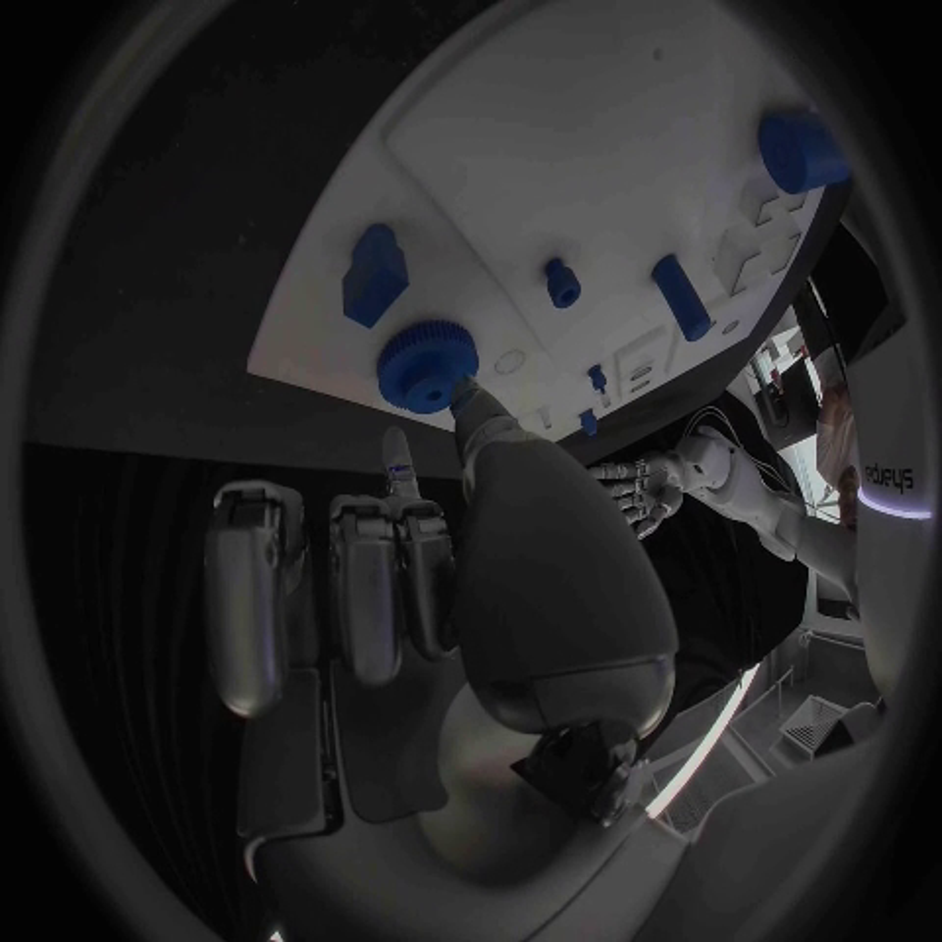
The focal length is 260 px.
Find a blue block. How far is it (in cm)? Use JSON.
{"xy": [377, 275], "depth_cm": 7.0}
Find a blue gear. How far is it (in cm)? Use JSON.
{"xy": [420, 367], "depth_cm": 13.2}
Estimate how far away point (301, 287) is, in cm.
8.6
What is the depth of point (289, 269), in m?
0.079
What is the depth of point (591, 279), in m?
0.108
